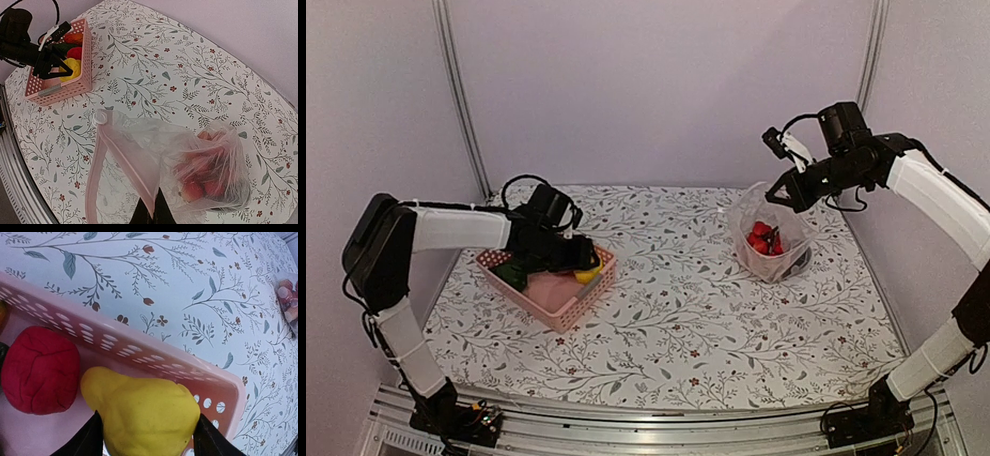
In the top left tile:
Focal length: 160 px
From the camera, how far is the zip-top bag at x=186, y=149? Answer in mm.
345 millimeters
Taking depth into account, what's the distance between the red-yellow balls at x=215, y=188 and the zip-top bag at x=186, y=149? Answer in mm.
110 millimeters
Say the depth of the red-yellow balls at x=215, y=188. Answer in mm.
296 millimeters
